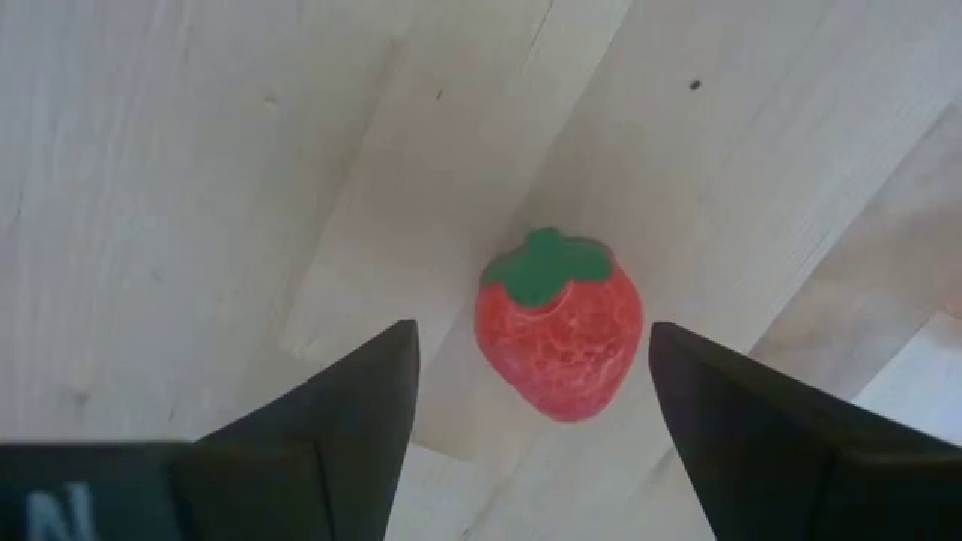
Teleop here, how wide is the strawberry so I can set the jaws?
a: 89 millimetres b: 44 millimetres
b
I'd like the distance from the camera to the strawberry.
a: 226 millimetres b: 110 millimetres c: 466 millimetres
b
